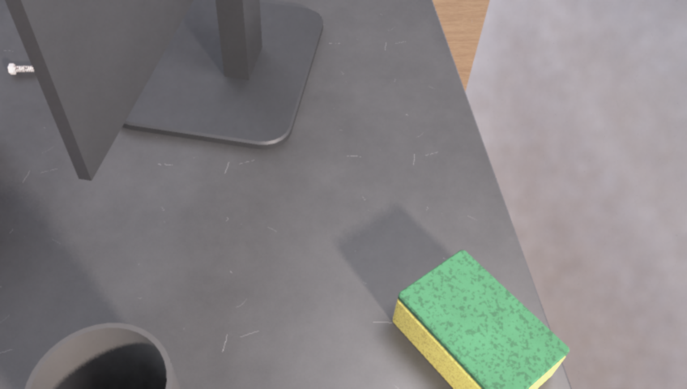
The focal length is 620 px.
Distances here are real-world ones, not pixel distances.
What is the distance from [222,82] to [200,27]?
94mm

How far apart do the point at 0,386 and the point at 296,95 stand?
346 millimetres

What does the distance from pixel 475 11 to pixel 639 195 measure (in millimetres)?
1832

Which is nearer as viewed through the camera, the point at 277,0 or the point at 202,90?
the point at 202,90

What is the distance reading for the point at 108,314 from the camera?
448mm

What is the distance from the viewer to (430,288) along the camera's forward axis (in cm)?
43.2

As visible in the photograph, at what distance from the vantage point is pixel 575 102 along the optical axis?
27.90 inches

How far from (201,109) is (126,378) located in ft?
0.890

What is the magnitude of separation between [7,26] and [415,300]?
53.4cm

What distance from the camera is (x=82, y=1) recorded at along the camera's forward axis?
326 mm

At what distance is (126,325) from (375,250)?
0.216 m

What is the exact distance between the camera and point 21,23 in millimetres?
285

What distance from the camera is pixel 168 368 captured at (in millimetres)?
327

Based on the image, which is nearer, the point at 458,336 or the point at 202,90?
the point at 458,336

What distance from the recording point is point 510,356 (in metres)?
0.402

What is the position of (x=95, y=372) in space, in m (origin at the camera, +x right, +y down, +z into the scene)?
(-0.149, 0.107, 0.370)

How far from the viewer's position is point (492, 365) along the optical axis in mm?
397

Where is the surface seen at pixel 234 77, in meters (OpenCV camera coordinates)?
(-0.108, -0.116, 0.609)

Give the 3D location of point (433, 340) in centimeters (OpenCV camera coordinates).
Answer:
(6.0, 9.9, 41.6)

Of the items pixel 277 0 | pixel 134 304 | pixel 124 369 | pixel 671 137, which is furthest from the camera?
pixel 277 0

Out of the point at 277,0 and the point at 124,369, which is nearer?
the point at 124,369

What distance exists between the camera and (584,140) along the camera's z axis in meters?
0.693

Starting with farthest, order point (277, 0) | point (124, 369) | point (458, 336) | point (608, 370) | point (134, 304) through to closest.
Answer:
1. point (277, 0)
2. point (608, 370)
3. point (134, 304)
4. point (458, 336)
5. point (124, 369)
